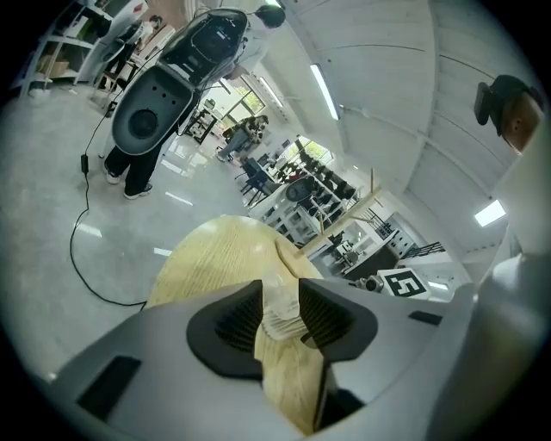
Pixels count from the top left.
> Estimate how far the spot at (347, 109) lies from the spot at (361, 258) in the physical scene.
4.37m
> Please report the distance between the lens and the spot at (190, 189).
1.45m
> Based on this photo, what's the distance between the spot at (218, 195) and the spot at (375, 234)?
9.18m
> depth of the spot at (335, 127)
2.93m
